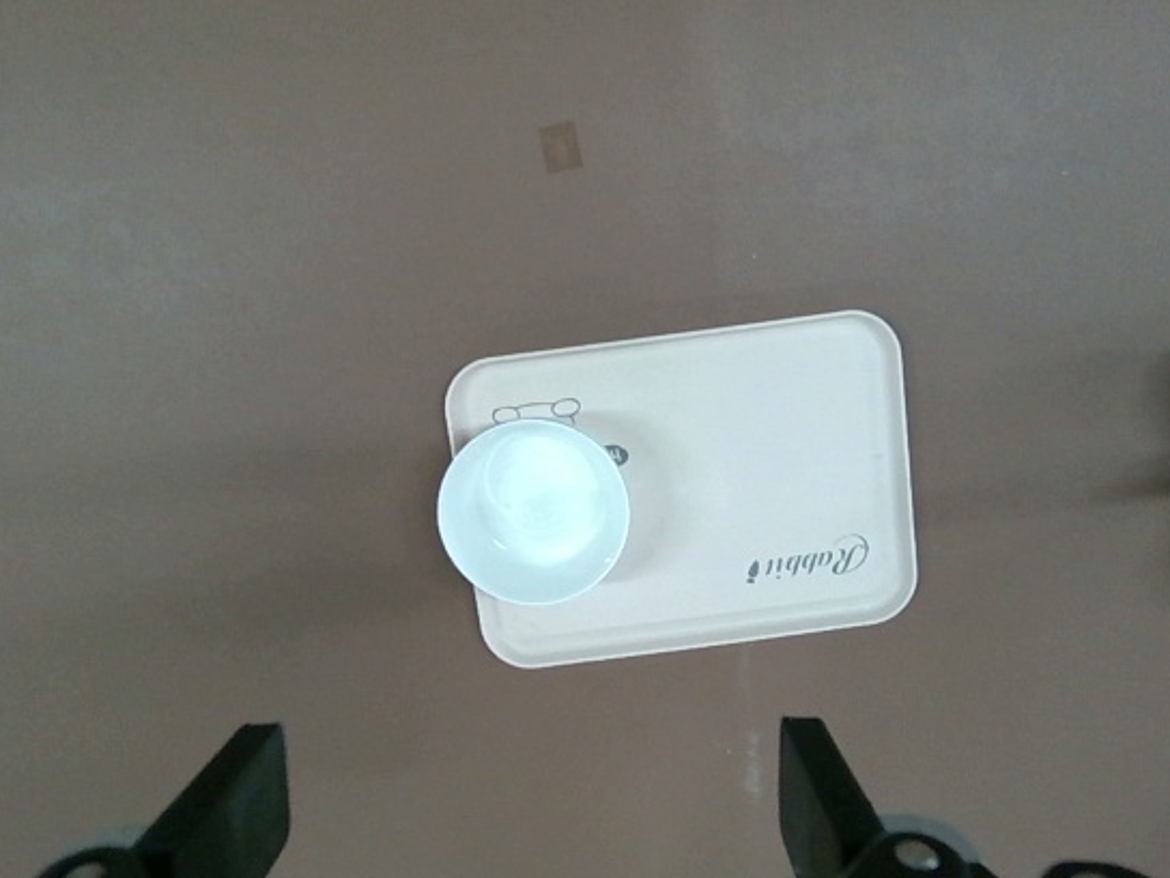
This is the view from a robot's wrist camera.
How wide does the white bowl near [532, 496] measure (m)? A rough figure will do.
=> 0.12 m
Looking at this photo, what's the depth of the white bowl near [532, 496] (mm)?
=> 558 mm
